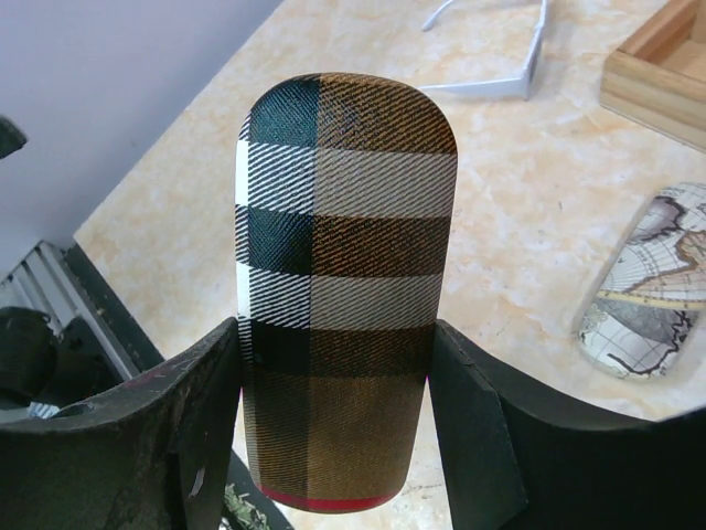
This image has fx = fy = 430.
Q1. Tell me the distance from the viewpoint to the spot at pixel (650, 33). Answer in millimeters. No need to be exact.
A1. 364mm

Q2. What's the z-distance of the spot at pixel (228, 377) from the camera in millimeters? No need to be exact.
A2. 119mm

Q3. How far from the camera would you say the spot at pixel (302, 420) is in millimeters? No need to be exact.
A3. 127mm

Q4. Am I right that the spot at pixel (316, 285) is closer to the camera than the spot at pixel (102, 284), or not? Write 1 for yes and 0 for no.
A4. 1

